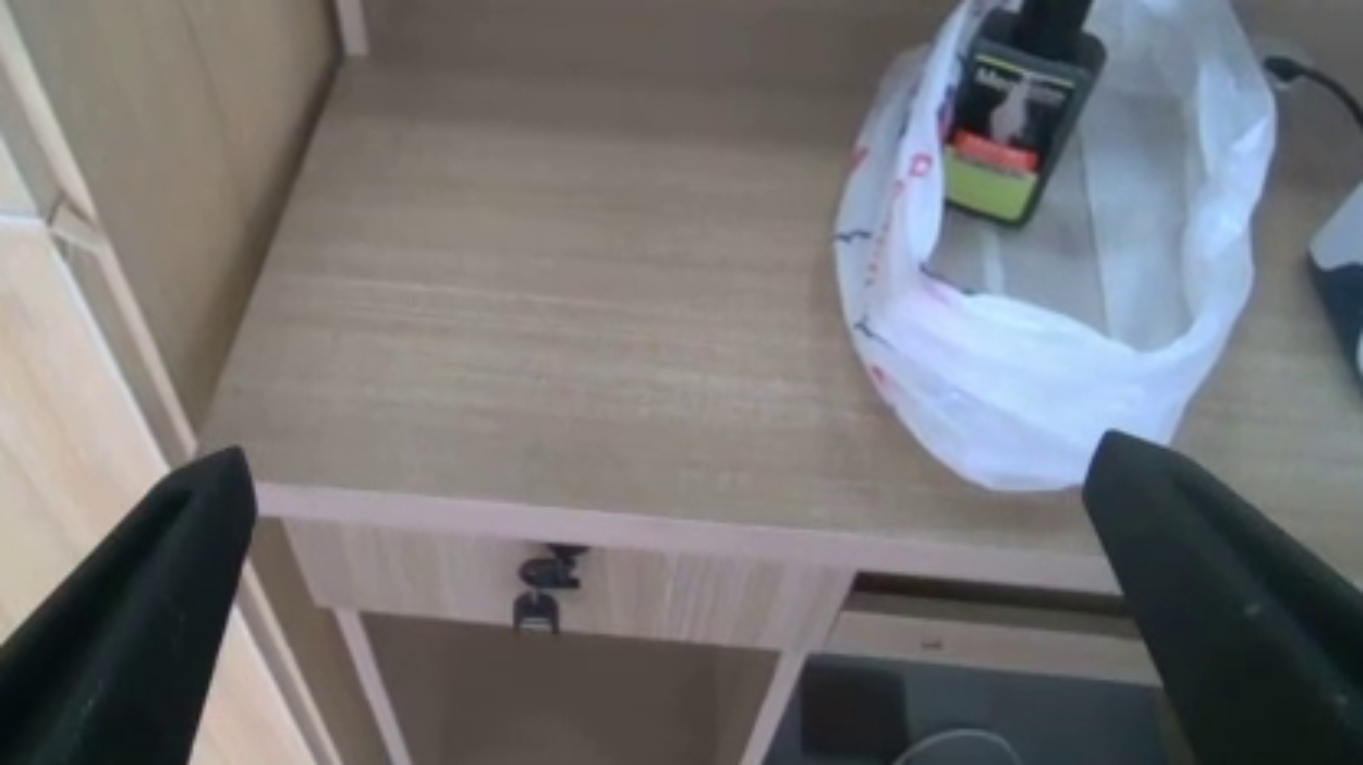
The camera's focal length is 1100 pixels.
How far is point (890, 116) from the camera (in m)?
0.59
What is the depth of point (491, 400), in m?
0.53
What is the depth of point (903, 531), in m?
0.49
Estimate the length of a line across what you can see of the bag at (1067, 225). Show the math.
Real size ≈ 19.8 cm
Opposite edges: (838, 225), (1250, 225)
Size in pixels = 1250 - 838 = 412 px
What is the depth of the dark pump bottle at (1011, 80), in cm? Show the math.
Real size ≈ 6.0 cm
Opposite edges: (966, 63), (1079, 107)
Size in pixels = √((1079 - 966)² + (107 - 63)²) = 121 px
Depth = focal length · real size / size in pixels = 1100 · 6.0 / 121 = 54.5 cm
